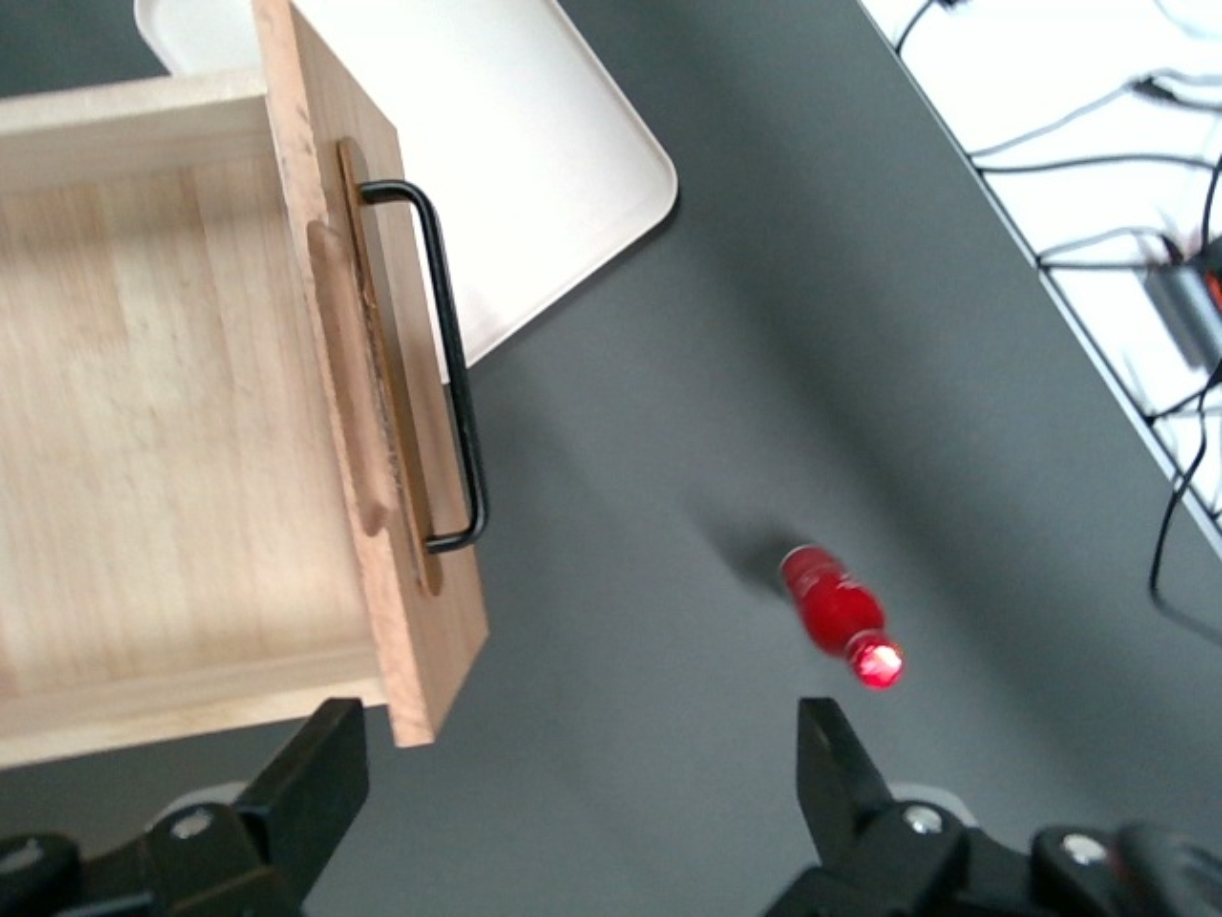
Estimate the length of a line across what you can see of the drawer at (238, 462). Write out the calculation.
Real span ~ 28.6 cm
Opposite edges: (233, 72), (243, 725)
Span in the image = sqrt((243 - 233)**2 + (725 - 72)**2) = 653 px
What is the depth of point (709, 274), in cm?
58.1
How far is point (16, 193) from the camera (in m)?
0.375
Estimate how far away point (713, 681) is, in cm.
61.6
